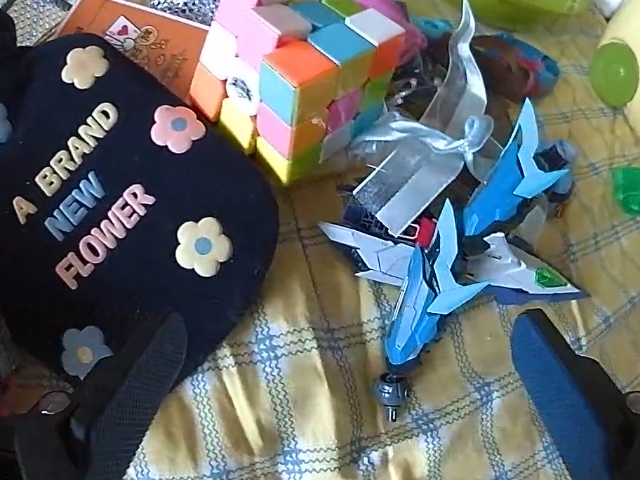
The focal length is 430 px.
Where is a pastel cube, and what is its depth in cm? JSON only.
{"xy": [295, 74], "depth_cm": 12.7}
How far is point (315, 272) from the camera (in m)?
0.178
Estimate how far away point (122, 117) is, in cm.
14.8
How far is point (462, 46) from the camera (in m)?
0.193
